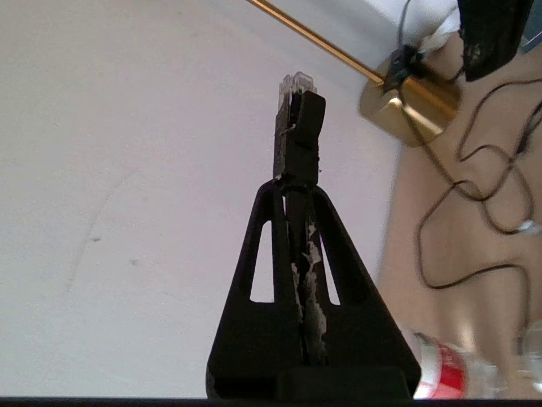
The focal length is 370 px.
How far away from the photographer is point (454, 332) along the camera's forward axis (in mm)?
411

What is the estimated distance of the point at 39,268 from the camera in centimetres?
38.3

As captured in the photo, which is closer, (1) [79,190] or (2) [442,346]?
(2) [442,346]

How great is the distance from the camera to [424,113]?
0.565 metres

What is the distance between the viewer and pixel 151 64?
50.3cm

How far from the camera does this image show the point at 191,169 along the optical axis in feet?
1.594

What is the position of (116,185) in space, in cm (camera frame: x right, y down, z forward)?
(-18.9, -2.2, 44.0)

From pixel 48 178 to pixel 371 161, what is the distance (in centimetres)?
47.8

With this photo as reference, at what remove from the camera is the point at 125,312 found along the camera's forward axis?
1.333ft

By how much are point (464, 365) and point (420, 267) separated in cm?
18.4

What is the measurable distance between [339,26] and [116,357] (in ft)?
2.115

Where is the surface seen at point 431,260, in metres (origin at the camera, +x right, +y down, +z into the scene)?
(0.210, 0.075, 0.485)

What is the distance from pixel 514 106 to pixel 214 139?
0.392 metres

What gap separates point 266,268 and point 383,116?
0.299 meters

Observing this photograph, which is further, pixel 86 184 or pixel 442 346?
pixel 86 184

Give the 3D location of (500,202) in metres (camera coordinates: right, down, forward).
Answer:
(0.266, -0.001, 0.431)

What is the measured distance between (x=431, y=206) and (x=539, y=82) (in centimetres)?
19.5

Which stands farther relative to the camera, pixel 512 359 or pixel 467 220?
pixel 467 220

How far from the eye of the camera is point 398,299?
1.658 feet

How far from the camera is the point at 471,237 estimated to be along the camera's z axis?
0.446m

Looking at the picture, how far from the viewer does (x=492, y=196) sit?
44.5 cm
